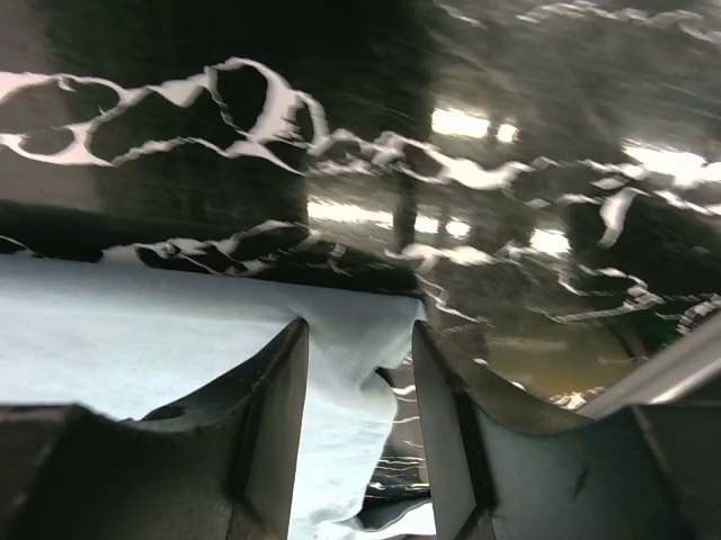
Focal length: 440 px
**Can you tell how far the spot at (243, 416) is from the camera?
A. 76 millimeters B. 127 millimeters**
A.

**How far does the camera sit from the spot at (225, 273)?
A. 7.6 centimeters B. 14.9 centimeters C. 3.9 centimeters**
B.

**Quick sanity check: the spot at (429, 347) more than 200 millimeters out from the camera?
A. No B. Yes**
A.

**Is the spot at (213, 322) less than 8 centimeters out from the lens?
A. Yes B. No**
B.

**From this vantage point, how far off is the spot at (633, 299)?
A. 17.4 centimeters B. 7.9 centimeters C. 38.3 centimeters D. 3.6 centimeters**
A.

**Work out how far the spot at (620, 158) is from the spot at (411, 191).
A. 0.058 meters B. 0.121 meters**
A.

